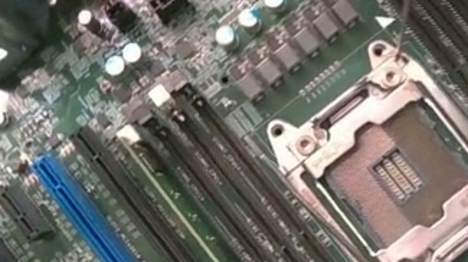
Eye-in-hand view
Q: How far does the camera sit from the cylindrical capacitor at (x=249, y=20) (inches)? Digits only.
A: 9.5
